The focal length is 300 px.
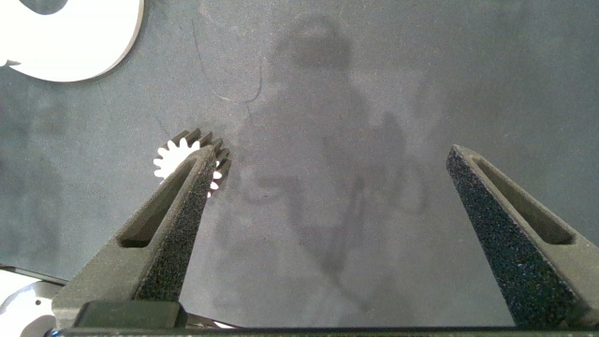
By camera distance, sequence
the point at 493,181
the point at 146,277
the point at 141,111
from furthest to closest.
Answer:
the point at 141,111 > the point at 493,181 > the point at 146,277

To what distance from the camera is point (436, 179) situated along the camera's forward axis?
25.3 cm

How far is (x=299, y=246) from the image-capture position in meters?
0.280

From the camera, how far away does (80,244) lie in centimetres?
28.6

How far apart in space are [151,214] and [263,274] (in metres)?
0.224

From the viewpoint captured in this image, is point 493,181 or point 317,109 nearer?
point 493,181

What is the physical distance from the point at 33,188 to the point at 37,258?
0.255ft

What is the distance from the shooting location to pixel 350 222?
26.9 cm

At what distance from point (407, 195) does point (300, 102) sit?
4.70 inches

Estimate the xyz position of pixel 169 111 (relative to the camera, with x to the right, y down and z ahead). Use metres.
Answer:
(-0.105, -0.045, 0.238)

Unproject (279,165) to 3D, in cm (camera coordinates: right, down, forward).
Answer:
(-2.0, -0.3, 25.2)

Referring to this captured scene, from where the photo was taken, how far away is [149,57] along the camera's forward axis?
0.733ft

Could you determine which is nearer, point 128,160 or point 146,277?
point 146,277

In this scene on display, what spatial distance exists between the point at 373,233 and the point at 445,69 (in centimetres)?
14.6

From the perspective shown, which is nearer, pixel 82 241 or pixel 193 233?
pixel 193 233

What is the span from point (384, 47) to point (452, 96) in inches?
2.55

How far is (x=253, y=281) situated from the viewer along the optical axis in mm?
296

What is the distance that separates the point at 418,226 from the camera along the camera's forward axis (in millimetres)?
269

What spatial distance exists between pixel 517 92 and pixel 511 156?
0.052m

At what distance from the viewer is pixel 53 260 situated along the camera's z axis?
0.294 m

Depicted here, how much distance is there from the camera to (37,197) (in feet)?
0.881

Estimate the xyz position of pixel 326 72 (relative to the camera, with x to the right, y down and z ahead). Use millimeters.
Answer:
(17, -71, 225)

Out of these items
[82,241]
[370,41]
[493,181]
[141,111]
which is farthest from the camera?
[82,241]
